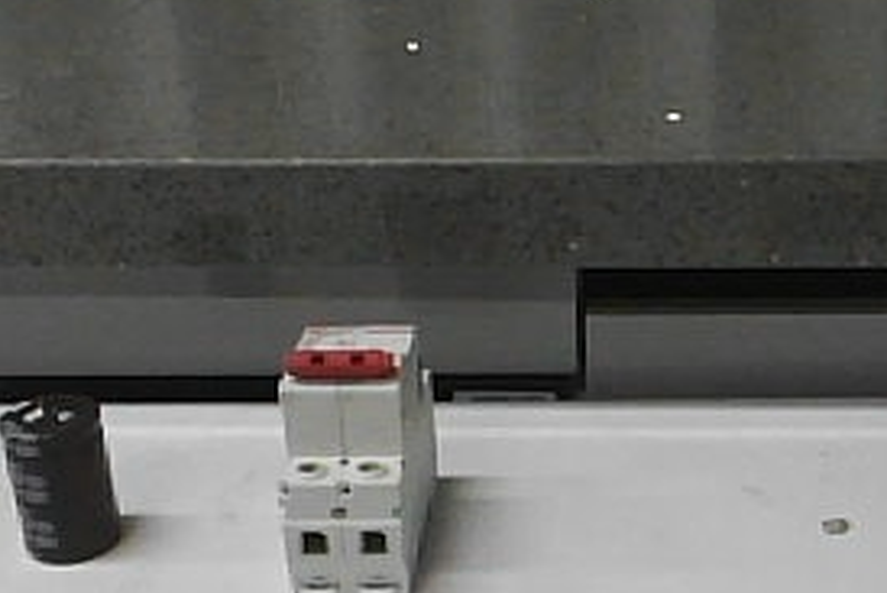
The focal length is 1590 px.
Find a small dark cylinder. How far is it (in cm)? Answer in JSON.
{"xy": [53, 439], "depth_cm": 48.3}
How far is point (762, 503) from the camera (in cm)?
51.9
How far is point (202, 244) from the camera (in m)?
0.562
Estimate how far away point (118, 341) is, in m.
0.597
